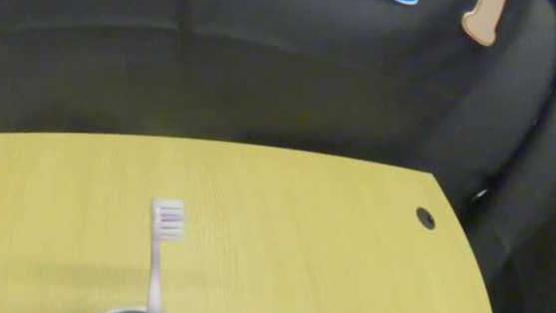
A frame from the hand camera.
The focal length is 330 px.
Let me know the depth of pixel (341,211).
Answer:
547 mm
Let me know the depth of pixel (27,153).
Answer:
394 mm
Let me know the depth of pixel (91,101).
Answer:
482 mm
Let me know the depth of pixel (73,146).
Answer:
440 mm
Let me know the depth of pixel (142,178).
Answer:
439 mm
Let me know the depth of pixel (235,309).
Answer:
337 mm
